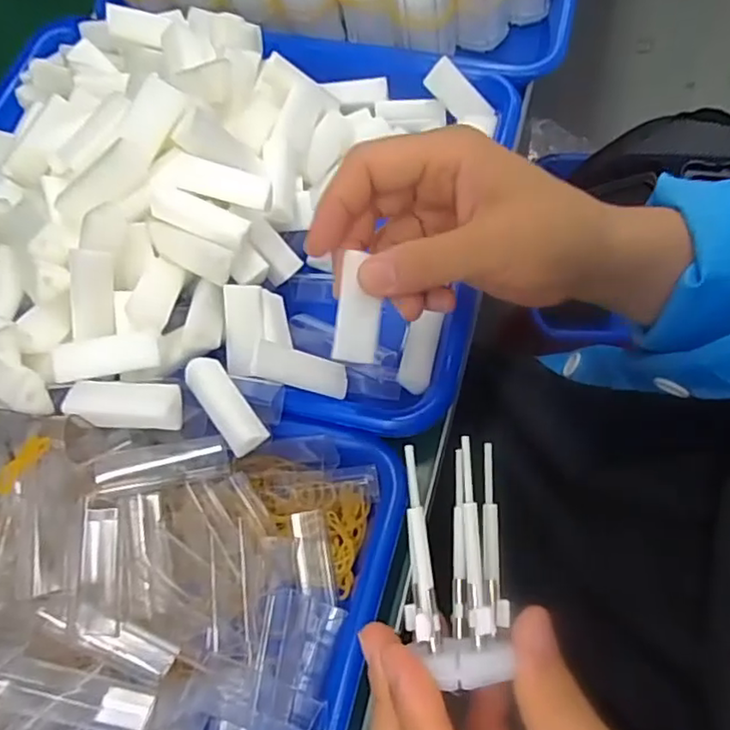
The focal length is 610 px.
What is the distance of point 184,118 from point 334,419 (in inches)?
6.55

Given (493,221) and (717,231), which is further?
(717,231)

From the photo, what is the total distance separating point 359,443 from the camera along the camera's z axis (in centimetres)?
30.4

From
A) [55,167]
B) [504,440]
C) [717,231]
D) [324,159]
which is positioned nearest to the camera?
[717,231]

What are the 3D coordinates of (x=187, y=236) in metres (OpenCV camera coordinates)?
(-0.086, -0.062, 0.323)

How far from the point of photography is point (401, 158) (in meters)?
0.256

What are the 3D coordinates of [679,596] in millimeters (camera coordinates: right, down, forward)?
(179, 132, 321)

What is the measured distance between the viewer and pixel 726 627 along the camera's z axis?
0.231m

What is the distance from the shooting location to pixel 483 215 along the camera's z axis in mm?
247

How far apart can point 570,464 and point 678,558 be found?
0.324 feet

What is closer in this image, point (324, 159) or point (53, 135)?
point (53, 135)

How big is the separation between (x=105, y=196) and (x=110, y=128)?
3.2 cm

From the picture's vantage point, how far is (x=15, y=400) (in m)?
0.287

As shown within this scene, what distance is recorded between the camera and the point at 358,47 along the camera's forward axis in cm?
42.5

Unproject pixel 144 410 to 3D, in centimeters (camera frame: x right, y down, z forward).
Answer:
(-9.4, 2.1, 27.7)

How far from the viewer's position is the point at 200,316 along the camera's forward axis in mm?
321

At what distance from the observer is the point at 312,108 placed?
38.9cm

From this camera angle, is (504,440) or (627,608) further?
(504,440)

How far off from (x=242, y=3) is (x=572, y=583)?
1.440ft

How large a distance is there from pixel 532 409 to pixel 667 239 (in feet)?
0.634

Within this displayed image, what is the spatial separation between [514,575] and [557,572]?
30 millimetres

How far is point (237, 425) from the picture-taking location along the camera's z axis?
0.922ft

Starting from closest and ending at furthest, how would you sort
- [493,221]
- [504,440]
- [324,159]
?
[493,221]
[324,159]
[504,440]
